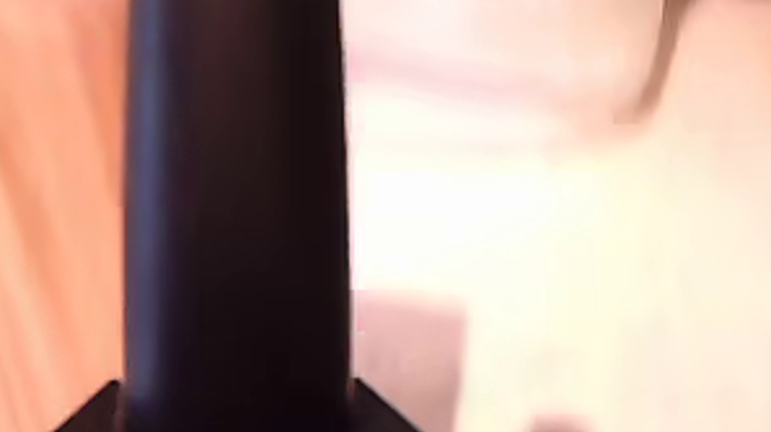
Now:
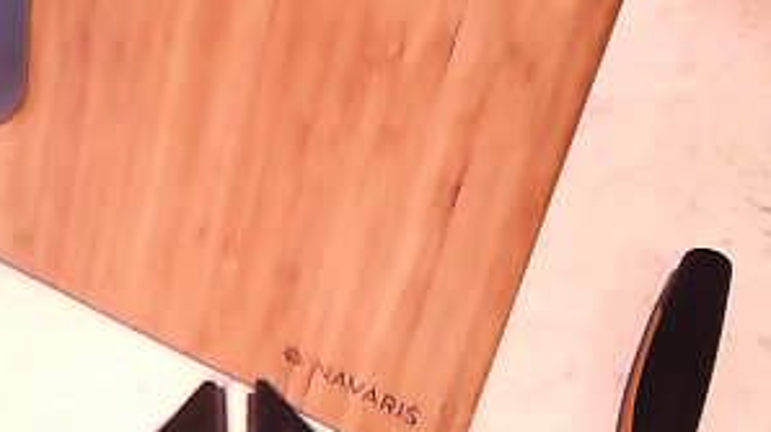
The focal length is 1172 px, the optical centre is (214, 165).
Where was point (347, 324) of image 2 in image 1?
out of view
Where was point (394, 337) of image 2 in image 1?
out of view
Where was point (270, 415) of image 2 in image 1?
on the gripper
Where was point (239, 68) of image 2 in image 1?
out of view
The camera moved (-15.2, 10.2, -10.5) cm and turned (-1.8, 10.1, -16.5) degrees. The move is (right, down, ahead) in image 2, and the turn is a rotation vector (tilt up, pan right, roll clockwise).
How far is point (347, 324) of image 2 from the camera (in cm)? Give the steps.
Same point in image 1: out of view, so can't triangulate
Depth ≈ 38.3 cm
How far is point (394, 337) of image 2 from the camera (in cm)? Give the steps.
Same point in image 1: out of view, so can't triangulate
Depth ≈ 37.5 cm
